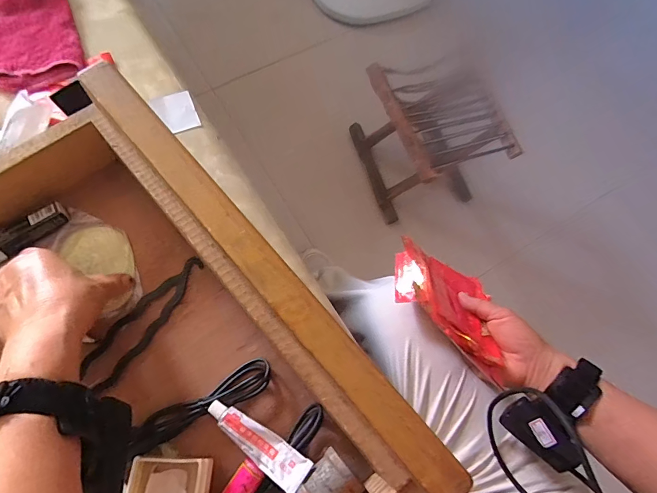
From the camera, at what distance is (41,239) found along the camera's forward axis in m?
0.38

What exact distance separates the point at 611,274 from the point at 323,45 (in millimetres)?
1023

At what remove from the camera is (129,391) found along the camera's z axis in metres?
0.35

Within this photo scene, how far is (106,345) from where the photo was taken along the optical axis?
0.36 meters

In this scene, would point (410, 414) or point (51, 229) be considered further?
point (51, 229)

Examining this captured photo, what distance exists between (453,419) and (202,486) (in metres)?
0.28

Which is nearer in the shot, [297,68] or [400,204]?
[400,204]

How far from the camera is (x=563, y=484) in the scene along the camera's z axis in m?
0.42

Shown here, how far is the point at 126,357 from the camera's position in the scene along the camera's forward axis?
35.7 centimetres

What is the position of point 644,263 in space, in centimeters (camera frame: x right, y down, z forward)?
(78.2, 4.4, 102.2)

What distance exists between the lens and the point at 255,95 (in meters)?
1.24

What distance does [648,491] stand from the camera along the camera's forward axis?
1.207 feet

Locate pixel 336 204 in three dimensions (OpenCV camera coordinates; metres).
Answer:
(0.022, -0.125, 1.188)

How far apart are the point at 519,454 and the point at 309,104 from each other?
3.493 ft

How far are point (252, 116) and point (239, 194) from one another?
88.8 centimetres

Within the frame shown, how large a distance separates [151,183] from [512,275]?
3.950ft

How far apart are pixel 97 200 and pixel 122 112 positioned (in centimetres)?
11.7

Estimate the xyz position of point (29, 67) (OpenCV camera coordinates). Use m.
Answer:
(-0.355, -0.212, 0.460)

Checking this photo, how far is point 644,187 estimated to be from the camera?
0.76 metres

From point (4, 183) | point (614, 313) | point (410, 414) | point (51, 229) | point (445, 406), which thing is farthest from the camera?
point (614, 313)

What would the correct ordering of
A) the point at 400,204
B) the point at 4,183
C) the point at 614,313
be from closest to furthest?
the point at 4,183, the point at 400,204, the point at 614,313

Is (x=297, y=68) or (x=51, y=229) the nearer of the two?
(x=51, y=229)

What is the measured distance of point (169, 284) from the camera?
386 millimetres
